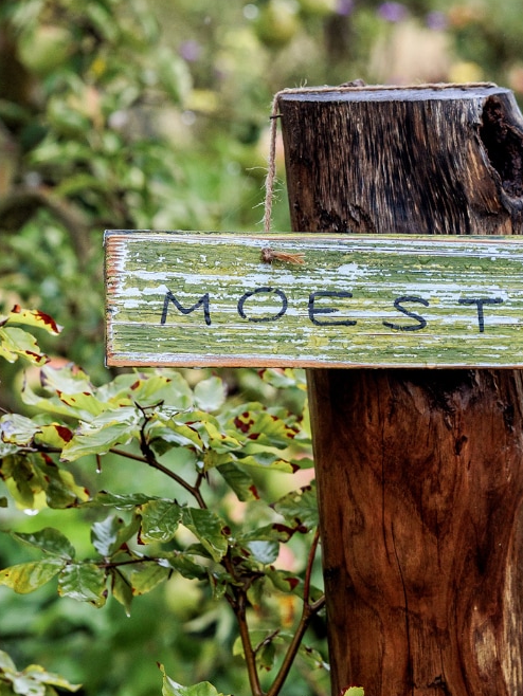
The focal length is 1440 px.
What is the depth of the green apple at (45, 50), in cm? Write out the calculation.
Edges: (16, 49), (73, 49)
True size ≈ 6.6 cm
Size in pixels = 73 - 16 = 57 px
Depth = focal length * true size / size in pixels = 1440 * 6.6 / 57 = 166.7 cm
